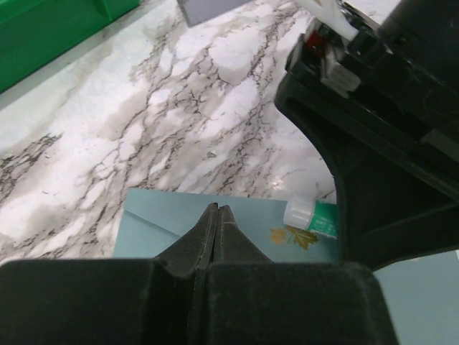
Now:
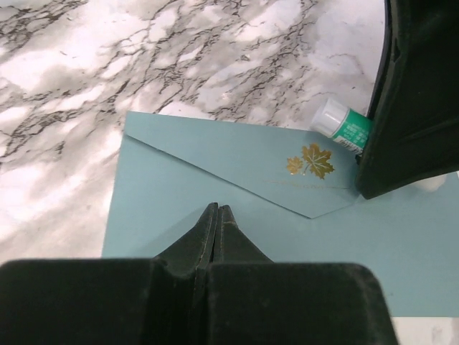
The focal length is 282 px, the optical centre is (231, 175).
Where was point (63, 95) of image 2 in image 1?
[49, 235]
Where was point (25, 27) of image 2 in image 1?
[10, 175]
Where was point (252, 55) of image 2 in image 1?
[217, 150]
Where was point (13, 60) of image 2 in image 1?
[1, 210]
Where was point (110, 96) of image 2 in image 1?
[91, 226]
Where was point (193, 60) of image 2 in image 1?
[163, 169]
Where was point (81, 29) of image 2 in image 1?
[58, 164]
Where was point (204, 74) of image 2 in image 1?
[174, 181]
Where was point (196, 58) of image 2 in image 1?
[166, 167]
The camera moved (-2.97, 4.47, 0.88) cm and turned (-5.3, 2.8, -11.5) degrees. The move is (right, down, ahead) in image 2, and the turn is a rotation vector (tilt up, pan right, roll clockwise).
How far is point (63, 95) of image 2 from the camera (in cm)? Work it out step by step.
In image 1: (49, 235)
Lens distortion: small
With the camera's turn undone = (49, 235) rotated by (5.3, -2.8, 11.5) degrees = (25, 170)
Disparity in y = 170 − 95 = 75 px
Pixels from centre = 170 − 175 = -5 px
Depth = (focal length × move down − pixels from centre × move ahead) / disparity = (282 × 4.47 − (-5) × 0.88) / 75 = (1260.54 − (-4.4)) / 75 = 1264.94 / 75 = 16.9 cm
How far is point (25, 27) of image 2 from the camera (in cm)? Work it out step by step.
In image 1: (10, 175)
Lens distortion: small
With the camera's turn undone = (10, 175) rotated by (5.3, -2.8, 11.5) degrees = (-8, 101)
Disparity in y = 101 − 27 = 74 px
Pixels from centre = 101 − 175 = -74 px
Depth = (focal length × move down − pixels from centre × move ahead) / disparity = (282 × 4.47 − (-74) × 0.88) / 74 = (1260.54 − (-65.12)) / 74 = 1325.66 / 74 = 17.9 cm
